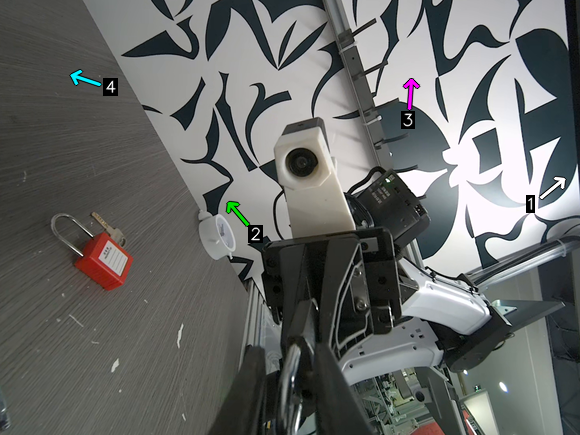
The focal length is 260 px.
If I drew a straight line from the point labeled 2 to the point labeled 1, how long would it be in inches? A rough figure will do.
35in
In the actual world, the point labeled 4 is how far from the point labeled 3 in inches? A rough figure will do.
26in
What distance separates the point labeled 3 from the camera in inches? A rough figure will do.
24in
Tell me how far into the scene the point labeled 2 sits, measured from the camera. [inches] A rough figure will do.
27in
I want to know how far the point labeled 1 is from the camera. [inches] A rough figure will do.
28in
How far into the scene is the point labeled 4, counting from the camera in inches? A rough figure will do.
14in
